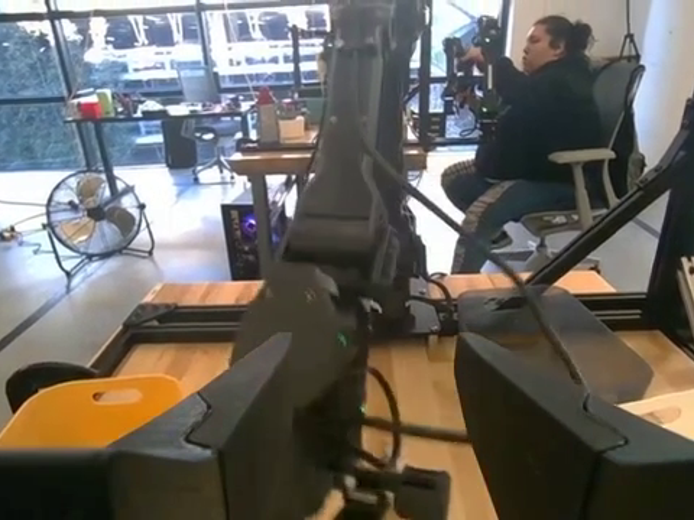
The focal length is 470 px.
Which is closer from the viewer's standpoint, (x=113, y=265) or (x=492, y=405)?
(x=492, y=405)

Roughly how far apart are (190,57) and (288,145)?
2.775 m

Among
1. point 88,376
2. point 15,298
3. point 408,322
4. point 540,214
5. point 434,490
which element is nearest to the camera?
point 434,490

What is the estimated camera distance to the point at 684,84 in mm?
3652

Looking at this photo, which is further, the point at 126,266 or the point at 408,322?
the point at 126,266

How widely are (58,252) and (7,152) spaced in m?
2.219

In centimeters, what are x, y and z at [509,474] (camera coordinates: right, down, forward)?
(2.8, 3.7, 8.1)

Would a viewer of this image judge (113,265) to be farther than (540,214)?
Yes

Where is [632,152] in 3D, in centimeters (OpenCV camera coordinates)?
(128.4, -48.4, 210.9)

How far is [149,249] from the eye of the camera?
3.309 m

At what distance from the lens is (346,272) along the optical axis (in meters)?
0.331

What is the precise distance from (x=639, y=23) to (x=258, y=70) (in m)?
3.183

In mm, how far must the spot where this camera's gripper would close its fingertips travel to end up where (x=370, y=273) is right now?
221

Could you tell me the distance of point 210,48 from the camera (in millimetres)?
4074

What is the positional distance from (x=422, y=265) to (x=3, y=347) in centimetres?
241.4

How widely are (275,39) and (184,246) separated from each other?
1.998 meters

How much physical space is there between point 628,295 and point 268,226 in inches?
61.29

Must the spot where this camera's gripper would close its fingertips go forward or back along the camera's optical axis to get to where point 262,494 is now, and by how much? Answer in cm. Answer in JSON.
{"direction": "back", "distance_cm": 3.6}

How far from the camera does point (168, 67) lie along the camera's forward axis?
13.570 ft

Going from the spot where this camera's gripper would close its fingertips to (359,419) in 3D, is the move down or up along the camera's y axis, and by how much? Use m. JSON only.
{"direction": "down", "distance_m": 0.091}

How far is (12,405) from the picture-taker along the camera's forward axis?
52.1 cm

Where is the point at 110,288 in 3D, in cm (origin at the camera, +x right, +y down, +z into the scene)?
(-141.3, 16.9, 276.9)

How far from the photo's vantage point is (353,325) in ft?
1.006

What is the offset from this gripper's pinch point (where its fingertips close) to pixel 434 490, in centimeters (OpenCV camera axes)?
(4.7, 12.7, 18.7)

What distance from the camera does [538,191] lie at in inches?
76.11

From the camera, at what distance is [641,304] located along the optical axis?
2.142ft

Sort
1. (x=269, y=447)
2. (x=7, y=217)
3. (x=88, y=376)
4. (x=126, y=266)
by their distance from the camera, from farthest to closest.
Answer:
(x=7, y=217) > (x=126, y=266) > (x=88, y=376) > (x=269, y=447)
